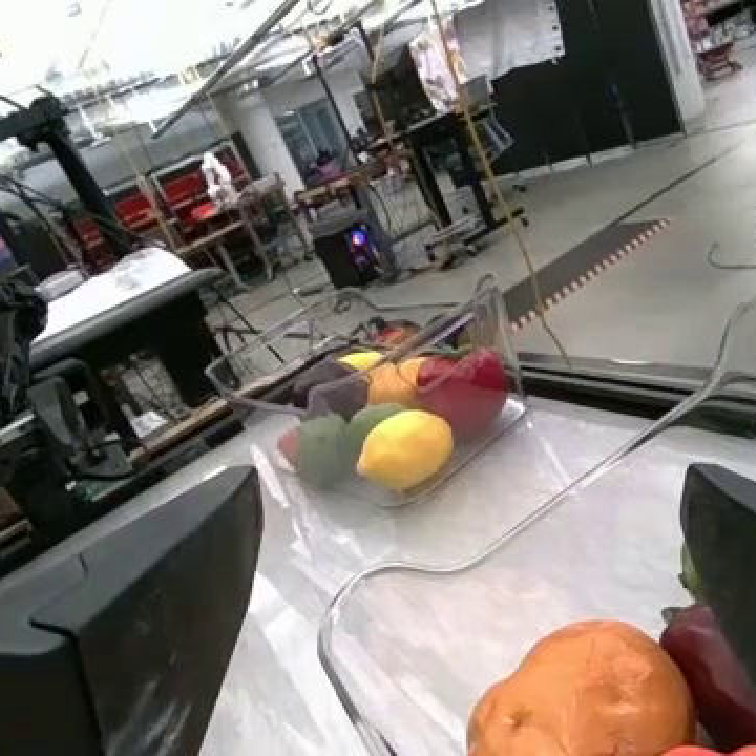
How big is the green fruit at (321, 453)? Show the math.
True size ≈ 5.6 cm
Edge pixels: (313, 418), (330, 485)
Size in pixels = √((330 − 313)² + (485 − 418)²) = 69 px
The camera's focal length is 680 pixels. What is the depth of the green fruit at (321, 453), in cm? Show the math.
Depth = focal length × true size ÷ size in pixels = 680 × 5.6 ÷ 69 = 55.2 cm
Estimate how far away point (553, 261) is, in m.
3.745
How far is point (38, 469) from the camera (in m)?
0.660
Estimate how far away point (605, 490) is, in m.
0.395
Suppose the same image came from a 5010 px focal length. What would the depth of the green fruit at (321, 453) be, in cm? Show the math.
Depth = focal length × true size ÷ size in pixels = 5010 × 5.6 ÷ 69 = 406.6 cm
